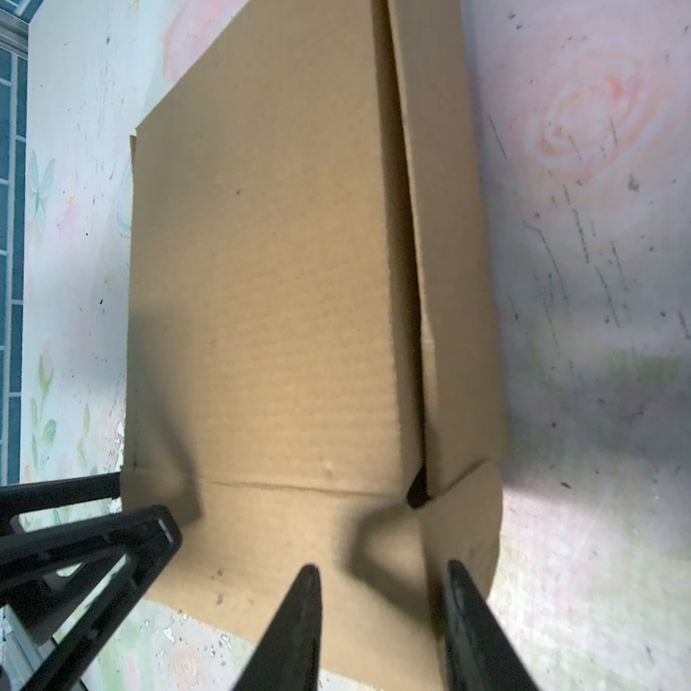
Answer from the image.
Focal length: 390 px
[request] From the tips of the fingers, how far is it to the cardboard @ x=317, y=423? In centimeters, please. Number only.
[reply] 4.0
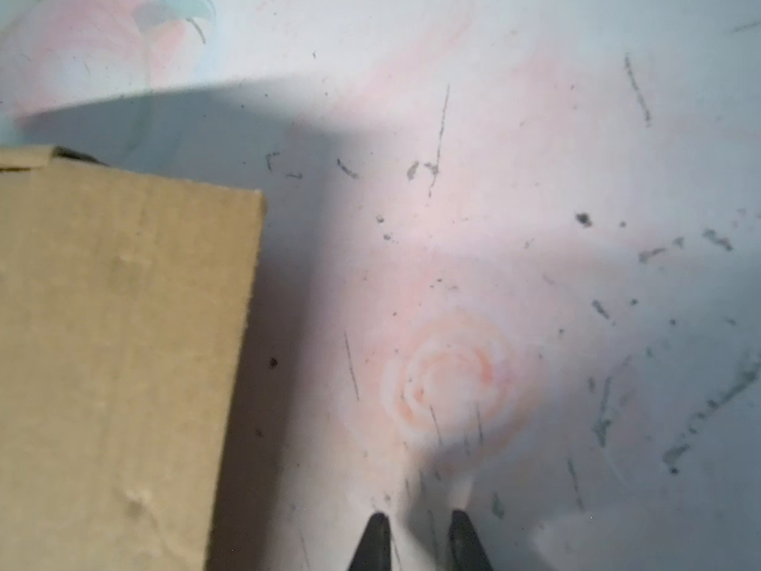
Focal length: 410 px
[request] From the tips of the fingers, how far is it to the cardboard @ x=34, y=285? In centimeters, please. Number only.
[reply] 10.0
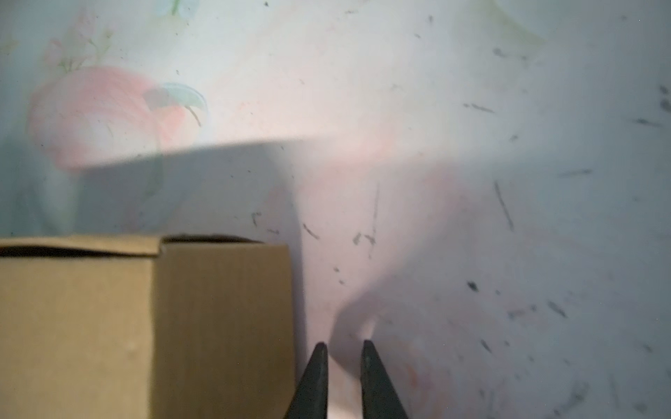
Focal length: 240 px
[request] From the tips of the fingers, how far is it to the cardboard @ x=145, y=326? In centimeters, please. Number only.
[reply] 6.5
